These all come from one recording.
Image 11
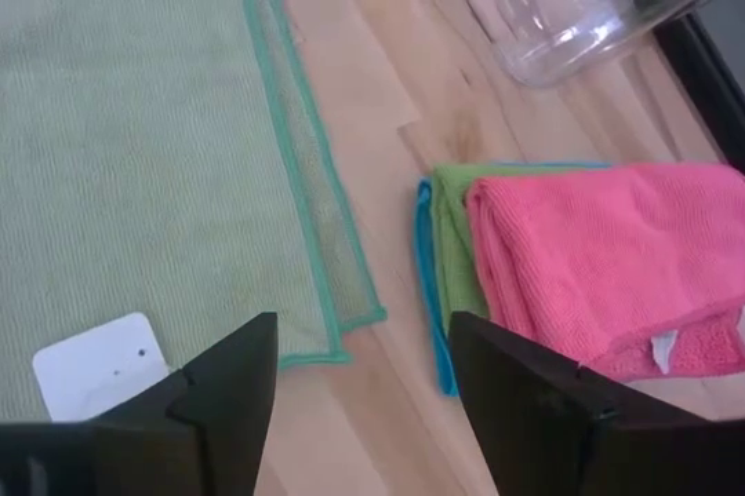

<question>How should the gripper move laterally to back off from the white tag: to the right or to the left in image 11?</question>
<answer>Right.</answer>
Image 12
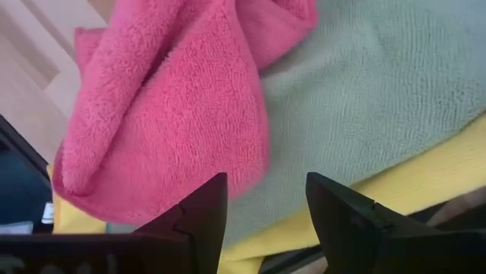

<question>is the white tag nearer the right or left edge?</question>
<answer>Left.</answer>
